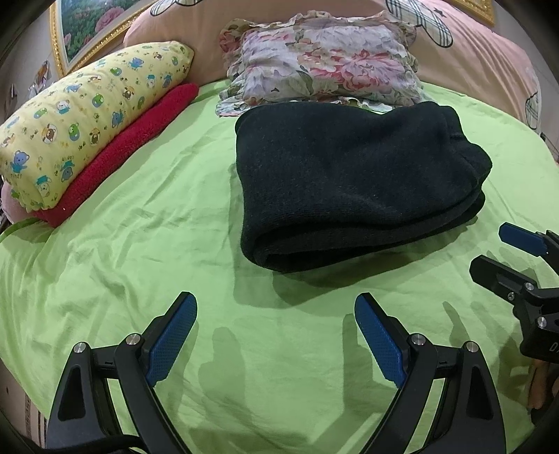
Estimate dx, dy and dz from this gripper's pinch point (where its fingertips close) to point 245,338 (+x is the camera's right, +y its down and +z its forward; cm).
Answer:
(-1.9, 3.0, -0.6)

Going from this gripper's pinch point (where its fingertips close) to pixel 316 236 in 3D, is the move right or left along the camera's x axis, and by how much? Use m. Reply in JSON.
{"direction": "right", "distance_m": 0.022}

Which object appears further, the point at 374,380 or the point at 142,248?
the point at 142,248

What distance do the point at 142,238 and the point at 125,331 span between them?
9.6cm

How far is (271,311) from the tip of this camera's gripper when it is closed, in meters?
0.016

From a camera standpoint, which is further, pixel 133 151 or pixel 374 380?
pixel 133 151

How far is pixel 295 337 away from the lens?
123 millimetres

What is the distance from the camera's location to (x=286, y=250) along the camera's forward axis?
0.381 ft

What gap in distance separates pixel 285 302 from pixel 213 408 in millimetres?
85

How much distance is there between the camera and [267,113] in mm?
168

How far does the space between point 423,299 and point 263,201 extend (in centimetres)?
13.1

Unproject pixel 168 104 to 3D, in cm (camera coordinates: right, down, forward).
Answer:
(-24.7, -30.3, 38.9)

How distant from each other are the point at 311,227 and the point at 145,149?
378 mm

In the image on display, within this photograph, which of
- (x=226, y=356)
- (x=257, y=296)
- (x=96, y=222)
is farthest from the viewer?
(x=96, y=222)

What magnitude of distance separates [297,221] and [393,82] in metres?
0.407

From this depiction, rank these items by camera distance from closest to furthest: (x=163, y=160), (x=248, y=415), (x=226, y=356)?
1. (x=248, y=415)
2. (x=226, y=356)
3. (x=163, y=160)

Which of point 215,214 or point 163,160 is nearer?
point 215,214

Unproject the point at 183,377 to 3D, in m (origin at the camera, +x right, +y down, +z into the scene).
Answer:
(-0.059, 0.091, 0.107)

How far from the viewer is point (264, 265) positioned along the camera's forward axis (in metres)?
0.130

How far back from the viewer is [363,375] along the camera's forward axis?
100 millimetres

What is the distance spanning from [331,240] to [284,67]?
0.389 m

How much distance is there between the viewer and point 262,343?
0.398ft

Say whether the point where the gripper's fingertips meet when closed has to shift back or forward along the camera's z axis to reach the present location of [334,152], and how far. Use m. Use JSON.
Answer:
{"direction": "forward", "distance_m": 0.023}

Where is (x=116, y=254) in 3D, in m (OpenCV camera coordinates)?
(-0.161, 0.020, 0.176)

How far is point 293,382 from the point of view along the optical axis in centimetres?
10.3

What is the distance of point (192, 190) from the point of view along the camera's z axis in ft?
0.732

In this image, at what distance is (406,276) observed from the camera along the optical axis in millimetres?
140
